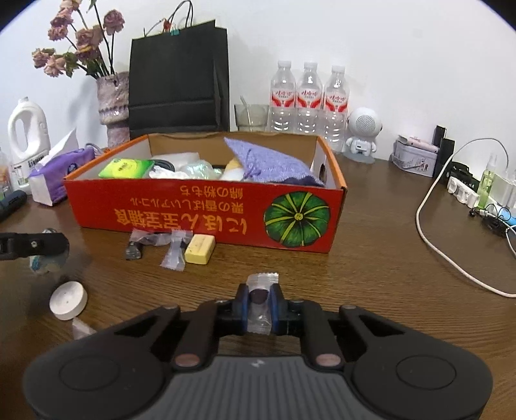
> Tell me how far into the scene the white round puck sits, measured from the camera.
15.5 cm
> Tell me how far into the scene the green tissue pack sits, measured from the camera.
26.8 cm
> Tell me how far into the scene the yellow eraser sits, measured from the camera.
21.8 cm
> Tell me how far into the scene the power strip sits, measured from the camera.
37.2 cm
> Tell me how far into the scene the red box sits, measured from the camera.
22.3 cm
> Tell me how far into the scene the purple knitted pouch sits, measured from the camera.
24.5 cm
